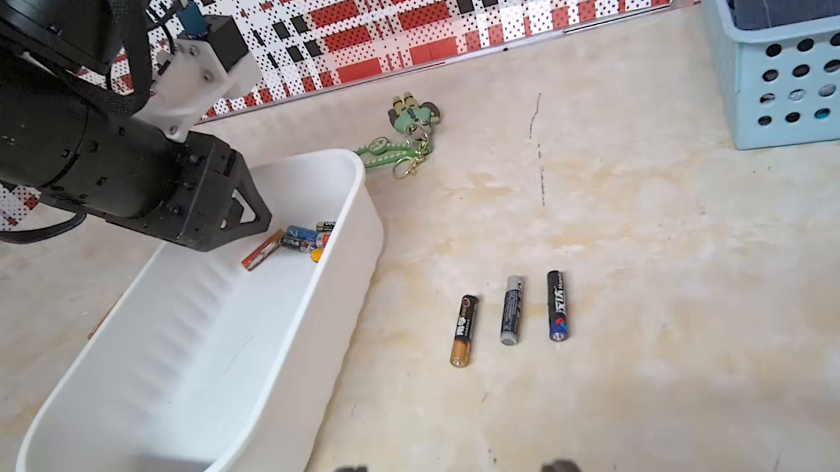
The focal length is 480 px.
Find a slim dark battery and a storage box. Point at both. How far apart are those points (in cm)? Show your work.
Slim dark battery: at (555, 276), depth ~ 29.2 cm
Storage box: at (801, 84), depth ~ 27.6 cm
Gap in the image plane ~ 17.4 cm
Depth gap = 29.2 - 27.6 = 1.6 cm
Straight-line distance = sqrt(gap in the image plane**2 + depth gap**2) = sqrt(17.4**2 + 1.6**2) = 17.5 cm
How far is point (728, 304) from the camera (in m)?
0.253
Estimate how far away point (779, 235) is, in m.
0.270
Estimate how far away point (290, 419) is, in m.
0.253
